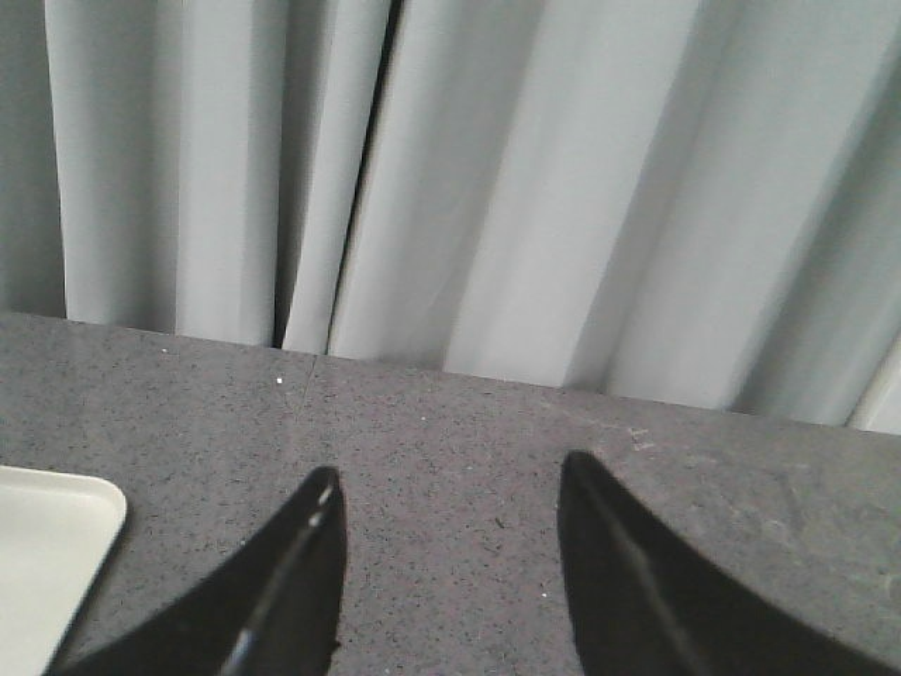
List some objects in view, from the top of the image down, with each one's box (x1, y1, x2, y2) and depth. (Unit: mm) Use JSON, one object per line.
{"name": "white curtain", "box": [0, 0, 901, 432], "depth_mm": 629}
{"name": "white tray", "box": [0, 465, 127, 676], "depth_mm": 439}

